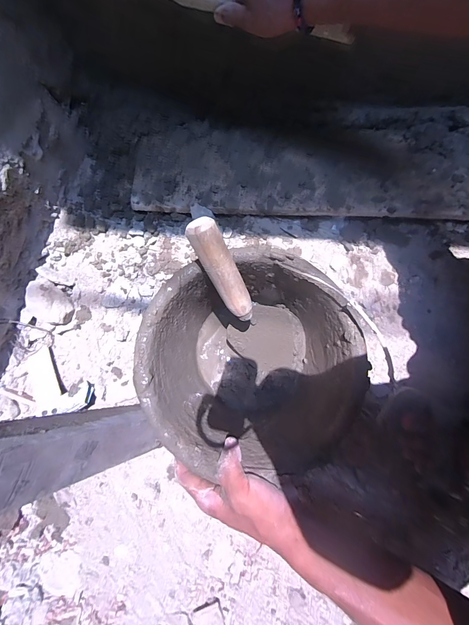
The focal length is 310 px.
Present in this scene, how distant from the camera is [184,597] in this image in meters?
0.497

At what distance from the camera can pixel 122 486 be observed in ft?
1.656

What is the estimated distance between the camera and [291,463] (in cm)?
34.9

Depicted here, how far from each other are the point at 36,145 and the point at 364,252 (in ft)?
1.830

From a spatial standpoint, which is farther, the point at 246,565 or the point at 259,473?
the point at 246,565

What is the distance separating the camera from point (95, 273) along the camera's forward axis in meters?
0.539

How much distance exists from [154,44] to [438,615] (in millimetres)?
798

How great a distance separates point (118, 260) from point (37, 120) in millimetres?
239

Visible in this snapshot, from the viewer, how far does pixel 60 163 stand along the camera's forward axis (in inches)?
19.99

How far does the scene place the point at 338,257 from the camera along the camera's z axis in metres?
0.526

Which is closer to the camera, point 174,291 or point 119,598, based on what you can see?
point 174,291

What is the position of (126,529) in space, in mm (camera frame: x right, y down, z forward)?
(-155, 306, 503)

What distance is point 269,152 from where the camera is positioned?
537 millimetres

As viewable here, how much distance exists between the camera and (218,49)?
483 mm

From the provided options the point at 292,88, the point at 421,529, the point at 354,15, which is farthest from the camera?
the point at 292,88

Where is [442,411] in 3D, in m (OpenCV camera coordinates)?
(0.300, 0.137, 0.460)

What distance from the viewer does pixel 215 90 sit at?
0.553m

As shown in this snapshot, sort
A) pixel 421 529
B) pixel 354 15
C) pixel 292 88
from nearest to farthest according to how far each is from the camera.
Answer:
pixel 354 15 → pixel 421 529 → pixel 292 88

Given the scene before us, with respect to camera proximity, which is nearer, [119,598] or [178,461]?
[178,461]

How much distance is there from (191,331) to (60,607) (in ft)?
1.390

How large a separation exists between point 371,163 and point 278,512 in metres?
0.541

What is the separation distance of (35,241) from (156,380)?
35.8 centimetres

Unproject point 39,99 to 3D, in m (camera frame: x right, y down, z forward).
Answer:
(-0.291, -0.321, 0.434)
